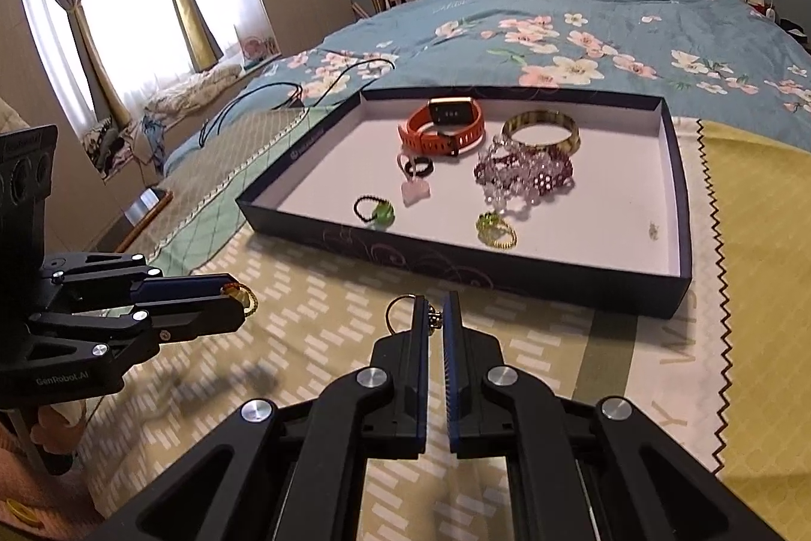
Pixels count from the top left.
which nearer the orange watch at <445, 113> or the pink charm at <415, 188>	pink charm
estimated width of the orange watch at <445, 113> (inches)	2.9
